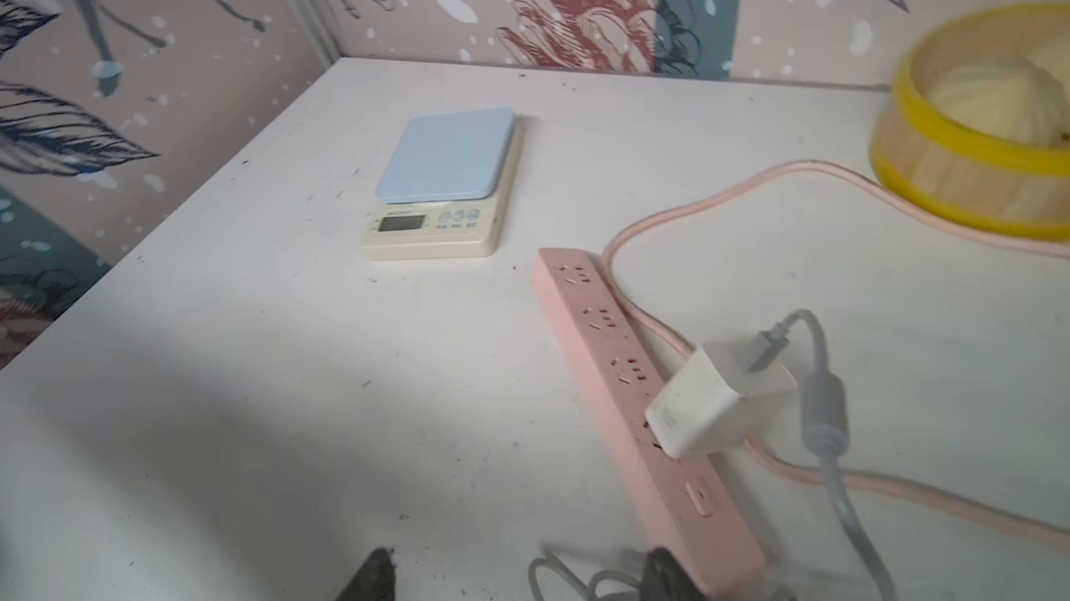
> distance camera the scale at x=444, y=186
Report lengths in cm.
44.8
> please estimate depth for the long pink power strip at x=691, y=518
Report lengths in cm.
23.6
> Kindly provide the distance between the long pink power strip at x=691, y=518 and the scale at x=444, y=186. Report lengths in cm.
33.2
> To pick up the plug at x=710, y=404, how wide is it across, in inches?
2.4
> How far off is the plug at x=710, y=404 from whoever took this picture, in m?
0.230
